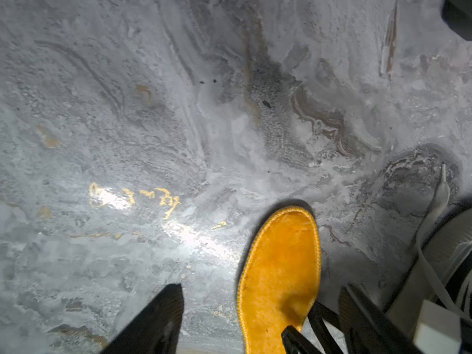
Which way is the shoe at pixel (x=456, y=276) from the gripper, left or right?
right

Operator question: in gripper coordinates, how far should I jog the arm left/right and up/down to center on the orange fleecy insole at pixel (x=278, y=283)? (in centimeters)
right by 1.6cm, then down by 9.1cm

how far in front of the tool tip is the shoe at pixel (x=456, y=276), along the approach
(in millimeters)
100mm

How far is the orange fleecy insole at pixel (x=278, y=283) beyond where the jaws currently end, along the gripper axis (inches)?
3.1in

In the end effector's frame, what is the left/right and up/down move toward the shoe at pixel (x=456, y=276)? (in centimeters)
right by 20.9cm, then down by 10.9cm

